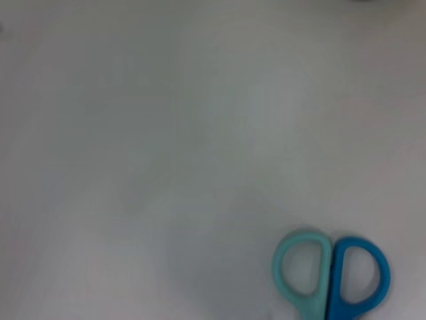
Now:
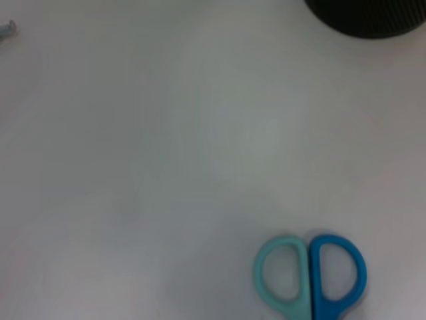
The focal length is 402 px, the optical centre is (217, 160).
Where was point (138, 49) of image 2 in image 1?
[124, 32]
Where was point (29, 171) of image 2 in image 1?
[28, 168]
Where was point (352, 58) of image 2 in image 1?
[350, 21]
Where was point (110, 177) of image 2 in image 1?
[107, 167]
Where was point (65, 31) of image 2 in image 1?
[48, 20]
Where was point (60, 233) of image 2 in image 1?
[64, 226]
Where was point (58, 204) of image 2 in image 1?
[60, 198]
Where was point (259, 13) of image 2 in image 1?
out of view
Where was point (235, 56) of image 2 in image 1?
[224, 30]
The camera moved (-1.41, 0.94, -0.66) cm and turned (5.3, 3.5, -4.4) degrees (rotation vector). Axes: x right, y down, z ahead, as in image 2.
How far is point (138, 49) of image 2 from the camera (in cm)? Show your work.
Match in image 1: (124, 32)
Lens distortion: small
With the camera's turn undone = (124, 32) rotated by (-5.3, -3.5, 4.4) degrees = (109, 63)
Parallax in x = 109 - 138 = -29 px
Pixels from centre = 109 - 217 = -108 px
Depth = (focal length · move right - pixels from centre · move ahead) / parallax = (402 · (-1.41) - (-108) · (-0.66)) / (-29) = (-566.82 - 71.28) / (-29) = -638.1 / (-29) = 22.0 cm
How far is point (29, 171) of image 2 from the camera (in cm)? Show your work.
Match in image 1: (28, 168)
Lens distortion: small
With the camera's turn undone = (28, 168) rotated by (-5.3, -3.5, 4.4) degrees = (-5, 190)
Parallax in x = -5 - 29 = -34 px
Pixels from centre = -5 - 217 = -222 px
Depth = (focal length · move right - pixels from centre · move ahead) / parallax = (402 · (-1.41) - (-222) · (-0.66)) / (-34) = (-566.82 - 146.52) / (-34) = -713.34 / (-34) = 21.0 cm
